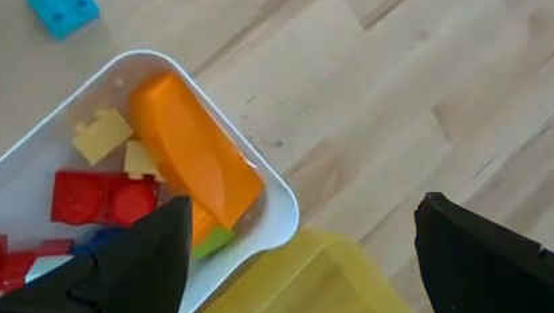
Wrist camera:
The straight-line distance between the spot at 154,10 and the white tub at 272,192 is 14.9 cm.
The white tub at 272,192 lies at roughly 27.0 cm from the camera.
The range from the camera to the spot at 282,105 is 32.9 cm.
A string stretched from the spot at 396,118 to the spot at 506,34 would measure 14.0 cm.
